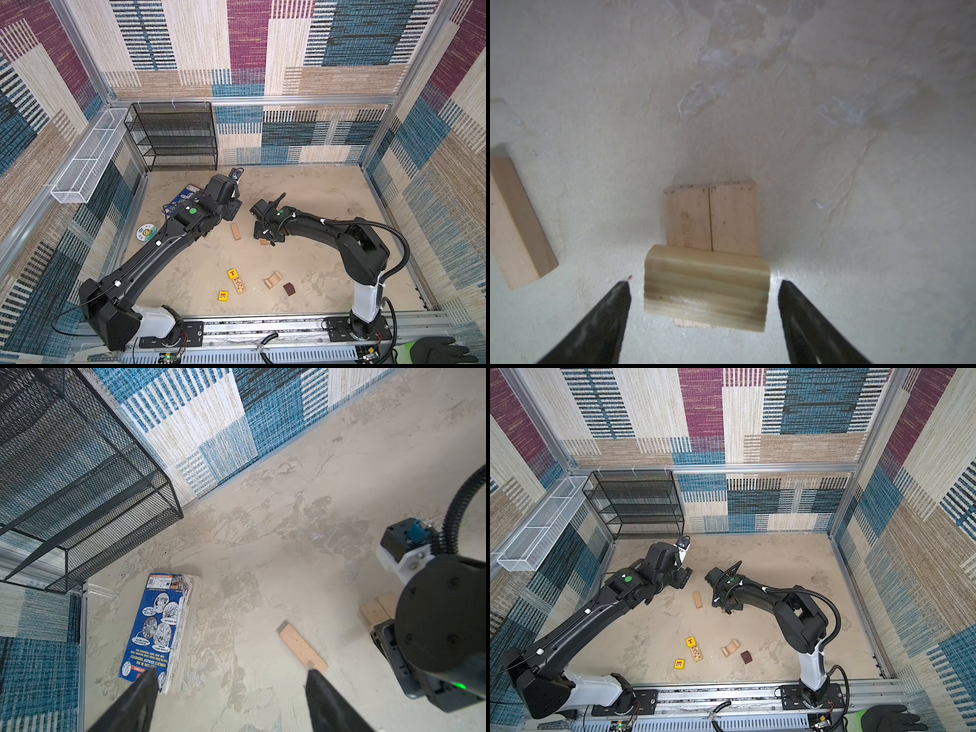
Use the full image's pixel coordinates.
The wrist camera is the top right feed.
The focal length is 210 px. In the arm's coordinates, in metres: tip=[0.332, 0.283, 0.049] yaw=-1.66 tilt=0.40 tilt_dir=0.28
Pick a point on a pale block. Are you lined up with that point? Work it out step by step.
Pale block: at (705, 288)
Spot straight below the gripper: (703, 291)
Offset right in the image ≈ 0.001 m
Offset up in the image ≈ 0.001 m
Image right, in the arm's axes = (cos(yaw), sin(yaw)) = (cos(-1.66), sin(-1.66)) = (-0.089, -0.996)
Image up, in the arm's axes = (-sin(yaw), cos(yaw)) = (0.996, -0.089)
Move = offset right × image right + offset up × image up = 0.001 × (-0.089, -0.996) + 0.001 × (0.996, -0.089) = (0.001, -0.001) m
Target = tip + move = (0.332, 0.283) + (0.001, -0.001) = (0.333, 0.282) m
Length of the move = √(0.001² + (-0.001)²) = 0.001 m
Lined up (within 0.02 m)? 0.001 < 0.02, so yes
